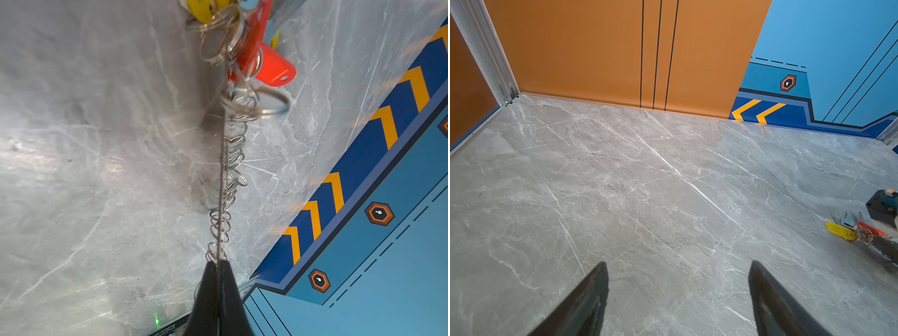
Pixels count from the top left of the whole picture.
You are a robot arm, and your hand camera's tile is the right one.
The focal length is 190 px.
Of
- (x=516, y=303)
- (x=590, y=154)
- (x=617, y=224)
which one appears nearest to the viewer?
(x=516, y=303)

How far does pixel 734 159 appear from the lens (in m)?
0.437

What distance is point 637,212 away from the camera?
312 mm

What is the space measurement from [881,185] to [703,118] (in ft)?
1.550

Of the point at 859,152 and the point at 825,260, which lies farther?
the point at 859,152

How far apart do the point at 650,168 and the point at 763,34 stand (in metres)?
0.404

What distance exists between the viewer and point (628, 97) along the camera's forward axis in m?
0.537

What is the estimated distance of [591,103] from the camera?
1.633 ft

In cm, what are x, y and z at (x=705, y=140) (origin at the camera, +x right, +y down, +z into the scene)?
(7.9, -6.6, 47.0)

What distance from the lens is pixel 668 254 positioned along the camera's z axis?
0.904ft

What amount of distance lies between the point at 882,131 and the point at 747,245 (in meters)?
0.748

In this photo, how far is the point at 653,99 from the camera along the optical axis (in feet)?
1.781

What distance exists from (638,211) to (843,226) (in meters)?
0.390

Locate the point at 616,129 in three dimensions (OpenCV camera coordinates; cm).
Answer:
(-13.5, -8.3, 44.2)

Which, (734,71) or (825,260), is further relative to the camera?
(734,71)

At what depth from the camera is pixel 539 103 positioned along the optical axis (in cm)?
46.4

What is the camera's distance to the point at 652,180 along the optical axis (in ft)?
1.181
